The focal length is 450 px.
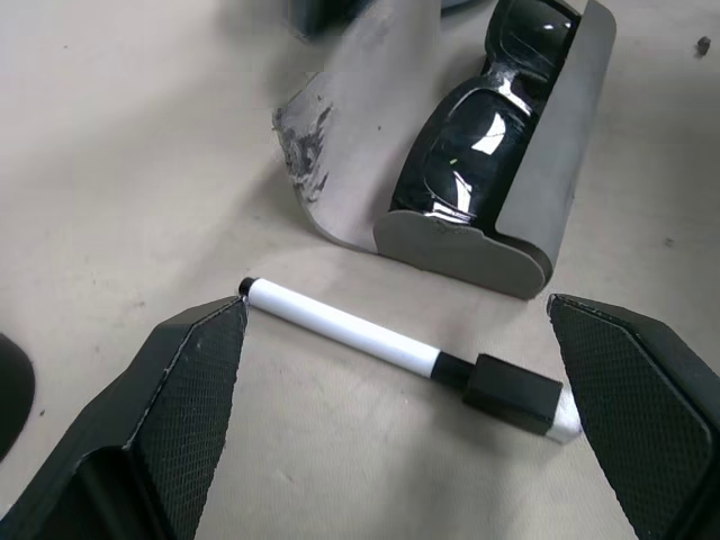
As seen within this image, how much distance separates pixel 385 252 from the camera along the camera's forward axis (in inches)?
6.36

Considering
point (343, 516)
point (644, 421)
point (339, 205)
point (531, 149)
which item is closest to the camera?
point (644, 421)

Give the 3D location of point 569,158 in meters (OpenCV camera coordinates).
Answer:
(0.071, -0.039, 0.148)

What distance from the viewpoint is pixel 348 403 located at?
135 mm

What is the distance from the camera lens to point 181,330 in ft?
0.247

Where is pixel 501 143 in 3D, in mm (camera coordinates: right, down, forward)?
(50, -46, 156)

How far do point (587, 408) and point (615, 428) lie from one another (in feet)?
0.035

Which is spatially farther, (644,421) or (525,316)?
(525,316)

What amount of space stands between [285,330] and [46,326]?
9.5 cm

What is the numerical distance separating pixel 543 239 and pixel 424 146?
0.052 metres

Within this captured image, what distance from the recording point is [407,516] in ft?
0.377

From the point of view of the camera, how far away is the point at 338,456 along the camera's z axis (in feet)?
0.415

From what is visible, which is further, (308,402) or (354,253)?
(354,253)

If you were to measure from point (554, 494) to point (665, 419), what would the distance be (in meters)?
0.063

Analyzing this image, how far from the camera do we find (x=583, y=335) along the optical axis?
0.289 feet

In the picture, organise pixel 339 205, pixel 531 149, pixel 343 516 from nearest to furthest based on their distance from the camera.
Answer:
pixel 343 516, pixel 531 149, pixel 339 205

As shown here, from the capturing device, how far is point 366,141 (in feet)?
0.633

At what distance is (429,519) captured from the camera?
0.374ft

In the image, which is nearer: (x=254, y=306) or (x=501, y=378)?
(x=501, y=378)

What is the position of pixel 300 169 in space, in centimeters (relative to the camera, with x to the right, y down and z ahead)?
(-2.0, -3.6, 15.3)

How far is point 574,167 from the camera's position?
149 mm

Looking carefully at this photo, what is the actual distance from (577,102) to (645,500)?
140 mm
